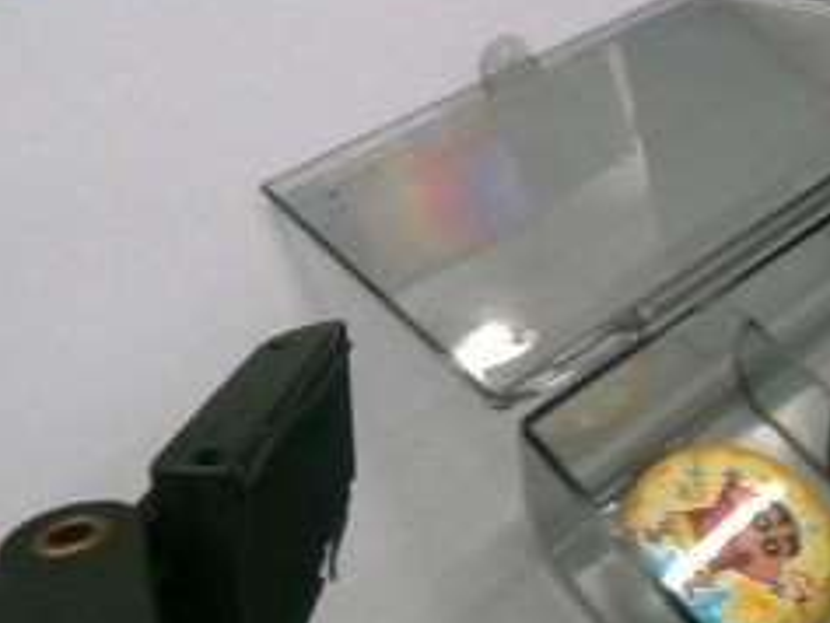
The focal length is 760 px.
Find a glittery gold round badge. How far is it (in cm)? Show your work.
Position in the image: (726, 523)
Opposite edges: (659, 461), (820, 621)
Size in pixels = √((820 - 659)² + (621 - 461)²) = 227 px
Physical size ≈ 4.4 cm
Depth = focal length × physical size / size in pixels = 760 × 4.4 / 227 = 14.7 cm
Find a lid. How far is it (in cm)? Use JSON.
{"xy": [558, 204], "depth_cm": 22.1}
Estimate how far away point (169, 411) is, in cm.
18.2
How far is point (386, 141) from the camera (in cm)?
23.8
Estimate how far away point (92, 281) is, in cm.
20.6
